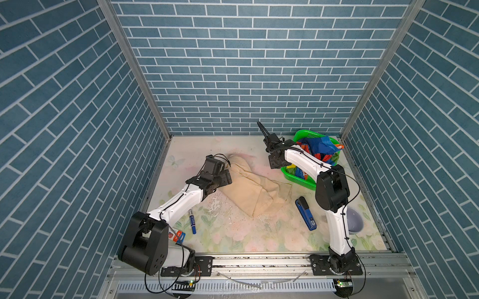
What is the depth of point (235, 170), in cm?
95.5
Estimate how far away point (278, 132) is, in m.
1.276
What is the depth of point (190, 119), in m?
1.182
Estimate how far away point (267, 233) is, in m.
0.840
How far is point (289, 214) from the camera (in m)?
0.901
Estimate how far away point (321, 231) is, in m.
0.848
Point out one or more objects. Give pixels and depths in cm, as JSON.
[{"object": "blue stapler", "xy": [302, 205], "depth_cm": 88.0}]
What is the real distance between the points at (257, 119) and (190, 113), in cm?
42.4
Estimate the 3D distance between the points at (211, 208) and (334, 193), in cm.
58.9
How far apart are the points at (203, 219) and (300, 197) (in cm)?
48.0
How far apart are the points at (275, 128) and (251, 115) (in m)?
0.197
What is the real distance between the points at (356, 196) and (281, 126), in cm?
75.6
